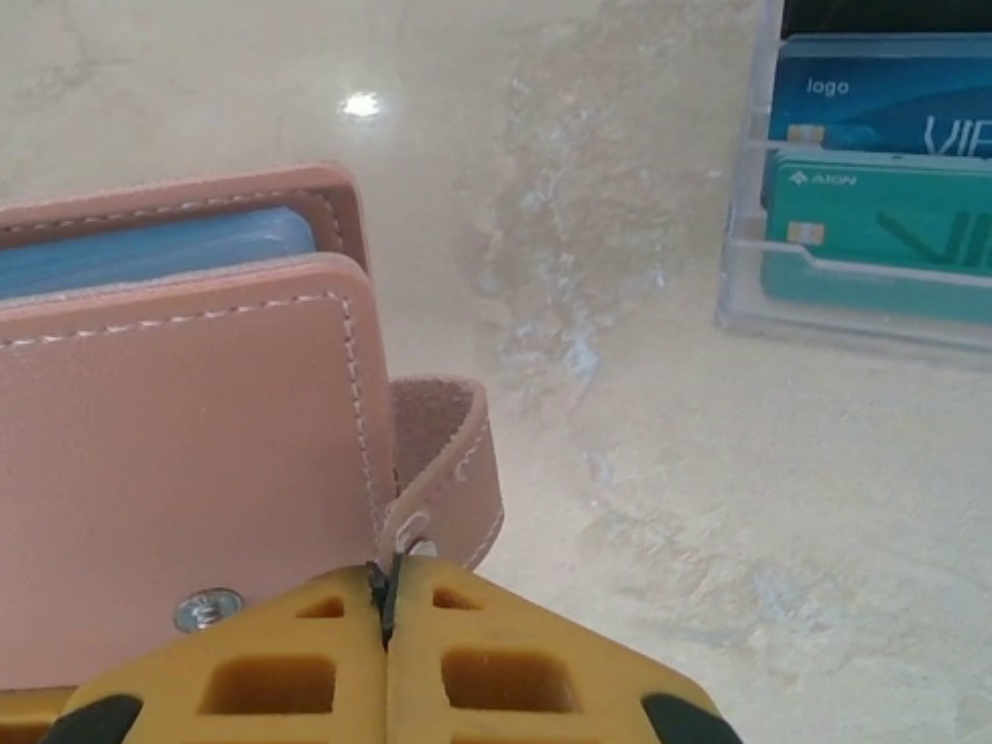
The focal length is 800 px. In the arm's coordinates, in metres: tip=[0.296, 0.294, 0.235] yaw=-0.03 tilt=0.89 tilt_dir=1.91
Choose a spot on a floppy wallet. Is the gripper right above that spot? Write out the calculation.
Floppy wallet: pixel (37, 425)
Spot straight below the gripper: (653, 600)
Error right in the image: about -0.028 m
Error up in the image: about 0.017 m
Image right, in the arm's axes = (cos(yaw), sin(yaw)) = (cos(-0.03), sin(-0.03)) = (1.000, -0.030)
Image up, in the arm's axes = (-sin(yaw), cos(yaw)) = (0.030, 1.000)
Move = error right * image right + error up * image up = -0.028 * (1.000, -0.030) + 0.017 * (0.030, 1.000) = (-0.027, 0.018) m
Target = tip + move = (0.296, 0.294) + (-0.027, 0.018) = (0.269, 0.312) m
Length of the move = sqrt((-0.027)^2 + 0.018^2) = 0.032 m
Lined up (within 0.02 m)? 0.032 >= 0.02, so no
